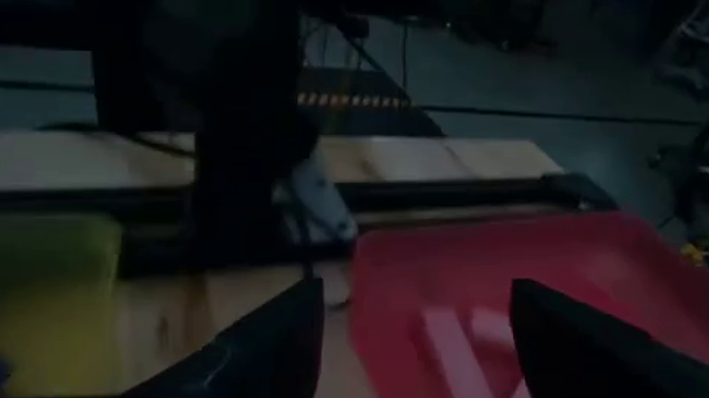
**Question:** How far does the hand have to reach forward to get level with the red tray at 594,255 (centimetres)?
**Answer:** Around 27.6 cm.

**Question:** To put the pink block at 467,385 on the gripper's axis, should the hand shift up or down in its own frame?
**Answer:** Down.

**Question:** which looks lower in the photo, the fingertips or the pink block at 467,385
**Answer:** The pink block at 467,385.

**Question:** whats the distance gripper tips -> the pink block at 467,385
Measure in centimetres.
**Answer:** Around 19.4 cm.

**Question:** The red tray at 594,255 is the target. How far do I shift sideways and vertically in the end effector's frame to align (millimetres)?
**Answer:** 175 mm right; 120 mm down.

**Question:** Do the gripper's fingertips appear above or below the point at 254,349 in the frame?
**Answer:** Above.

